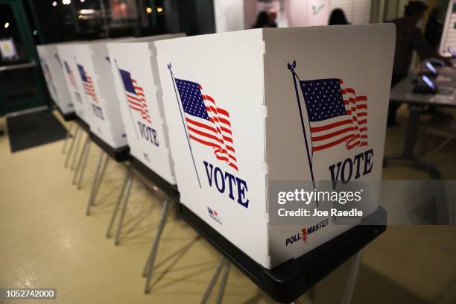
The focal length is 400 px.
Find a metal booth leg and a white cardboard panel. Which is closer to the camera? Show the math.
Metal booth leg: at (154, 248), depth: about 171.0 cm
White cardboard panel: at (282, 111), depth: about 82.6 cm
Depths: 82.6 < 171.0
Answer: white cardboard panel
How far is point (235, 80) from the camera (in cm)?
84.8
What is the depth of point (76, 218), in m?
2.36
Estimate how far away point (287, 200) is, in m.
0.90
